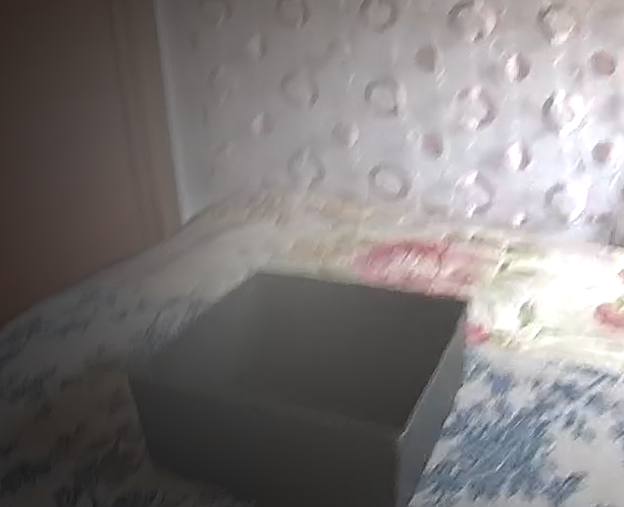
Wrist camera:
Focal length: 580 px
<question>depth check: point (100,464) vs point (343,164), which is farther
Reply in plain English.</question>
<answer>My answer is point (343,164).</answer>
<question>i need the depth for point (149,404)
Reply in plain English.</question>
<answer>Depth: 25 cm.</answer>
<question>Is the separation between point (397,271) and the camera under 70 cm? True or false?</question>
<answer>False</answer>
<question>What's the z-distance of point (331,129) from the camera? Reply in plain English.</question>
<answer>I'd say 224 cm.</answer>
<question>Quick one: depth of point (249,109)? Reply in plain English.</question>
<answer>Its depth is about 232 cm.</answer>
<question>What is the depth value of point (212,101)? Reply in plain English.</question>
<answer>About 235 cm.</answer>
